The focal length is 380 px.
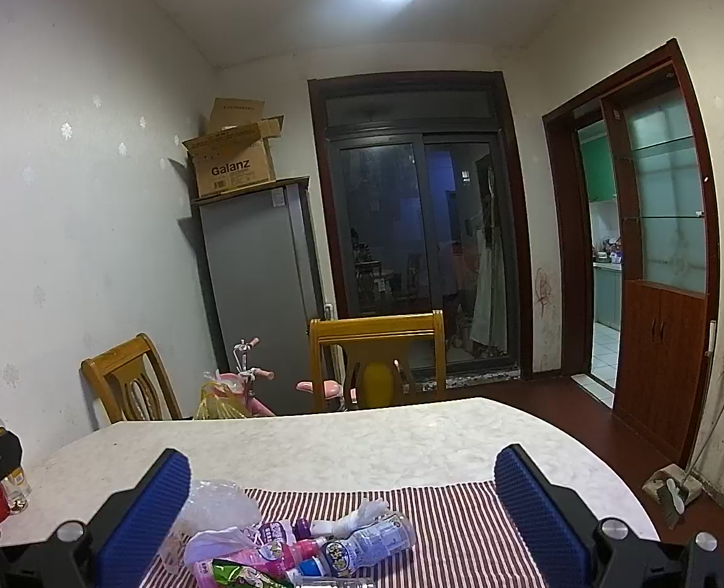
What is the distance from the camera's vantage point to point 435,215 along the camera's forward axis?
113.94 inches

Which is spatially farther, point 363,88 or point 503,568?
point 363,88

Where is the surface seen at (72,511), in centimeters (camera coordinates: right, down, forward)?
(-57.1, 40.6, 48.8)

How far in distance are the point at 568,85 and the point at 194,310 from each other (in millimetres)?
2899

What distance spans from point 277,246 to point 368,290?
43.42 inches

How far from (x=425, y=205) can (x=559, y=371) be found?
5.725ft

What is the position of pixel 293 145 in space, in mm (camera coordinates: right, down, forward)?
(-481, -1098, 2599)

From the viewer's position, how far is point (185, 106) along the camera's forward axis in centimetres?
193.0

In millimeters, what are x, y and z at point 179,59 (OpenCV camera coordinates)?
(-1073, -1488, 1811)

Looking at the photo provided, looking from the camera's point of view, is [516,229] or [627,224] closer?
[627,224]

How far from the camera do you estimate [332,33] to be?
2.241 m

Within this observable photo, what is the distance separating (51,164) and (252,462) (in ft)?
3.669

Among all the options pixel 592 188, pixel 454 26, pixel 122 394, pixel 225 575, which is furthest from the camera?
pixel 592 188

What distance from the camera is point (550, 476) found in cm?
53.4

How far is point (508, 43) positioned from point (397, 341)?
2.784 meters

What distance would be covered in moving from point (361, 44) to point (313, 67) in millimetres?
408

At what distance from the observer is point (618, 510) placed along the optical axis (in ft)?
1.317

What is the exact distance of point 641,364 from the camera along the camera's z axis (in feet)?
5.743

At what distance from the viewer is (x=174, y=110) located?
1.794 m

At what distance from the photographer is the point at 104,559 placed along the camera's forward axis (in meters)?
0.054

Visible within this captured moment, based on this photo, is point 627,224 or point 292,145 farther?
point 292,145

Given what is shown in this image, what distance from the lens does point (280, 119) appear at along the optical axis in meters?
2.337

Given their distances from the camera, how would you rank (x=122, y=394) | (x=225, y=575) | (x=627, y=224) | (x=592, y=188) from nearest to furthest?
(x=225, y=575)
(x=122, y=394)
(x=627, y=224)
(x=592, y=188)
